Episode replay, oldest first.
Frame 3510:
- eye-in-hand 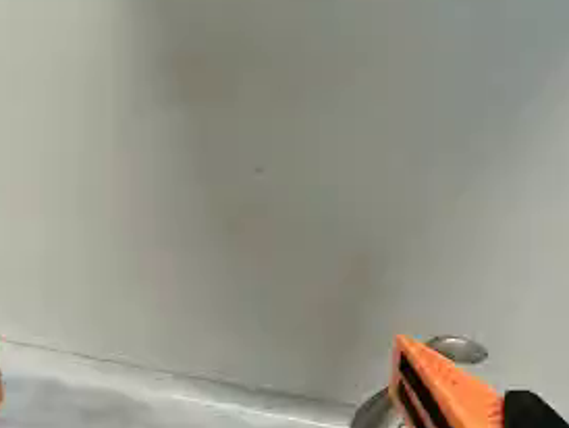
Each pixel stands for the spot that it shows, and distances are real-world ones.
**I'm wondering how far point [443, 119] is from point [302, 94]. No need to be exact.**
The direct distance between point [302, 94] and point [443, 119] works out to 87 millimetres.

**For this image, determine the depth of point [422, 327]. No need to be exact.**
The depth of point [422, 327] is 397 millimetres.

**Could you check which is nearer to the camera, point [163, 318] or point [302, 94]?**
Point [163, 318] and point [302, 94] differ in depth, and the closer of them is point [302, 94].

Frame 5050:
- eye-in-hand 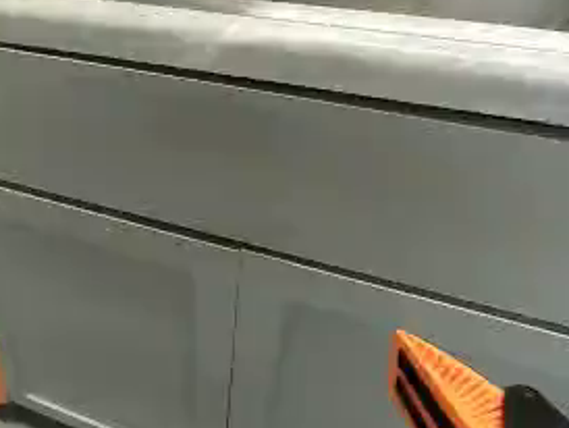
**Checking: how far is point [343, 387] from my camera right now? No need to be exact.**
Point [343, 387] sits 531 millimetres from the camera.

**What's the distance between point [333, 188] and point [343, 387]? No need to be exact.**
The real-world distance between point [333, 188] and point [343, 387] is approximately 248 millimetres.

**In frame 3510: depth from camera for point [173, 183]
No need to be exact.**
In camera coordinates, point [173, 183] has a depth of 367 millimetres.

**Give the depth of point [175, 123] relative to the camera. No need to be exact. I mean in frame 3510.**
As far as I can tell, point [175, 123] is 348 millimetres from the camera.

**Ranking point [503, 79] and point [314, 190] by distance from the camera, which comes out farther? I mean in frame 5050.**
Ranking point [503, 79] and point [314, 190] by depth, the farther comes out as point [314, 190].

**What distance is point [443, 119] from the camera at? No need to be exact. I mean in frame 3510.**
The image puts point [443, 119] at a depth of 333 millimetres.

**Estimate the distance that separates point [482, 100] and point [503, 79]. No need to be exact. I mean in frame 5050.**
Point [503, 79] lies at a distance from point [482, 100] of about 16 millimetres.

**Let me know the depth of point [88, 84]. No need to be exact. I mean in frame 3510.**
The z-distance from the camera to point [88, 84] is 340 millimetres.

